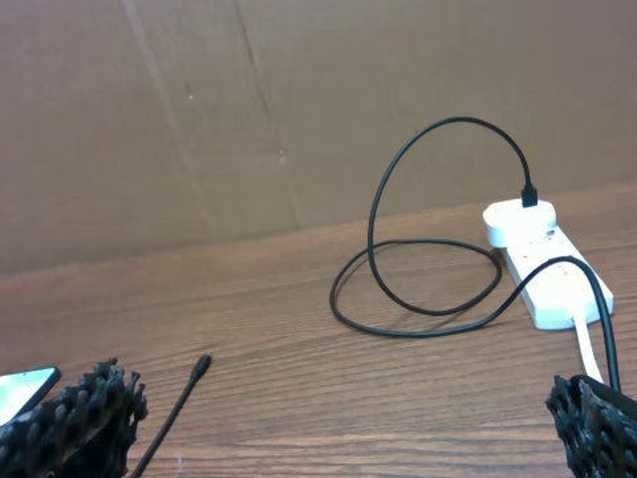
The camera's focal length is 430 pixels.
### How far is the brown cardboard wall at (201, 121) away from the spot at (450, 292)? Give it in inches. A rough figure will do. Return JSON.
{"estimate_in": 16}

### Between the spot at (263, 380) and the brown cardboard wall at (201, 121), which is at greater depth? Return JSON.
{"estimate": "brown cardboard wall at (201, 121)"}

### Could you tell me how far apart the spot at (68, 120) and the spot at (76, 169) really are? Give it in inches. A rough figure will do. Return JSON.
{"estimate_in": 3}

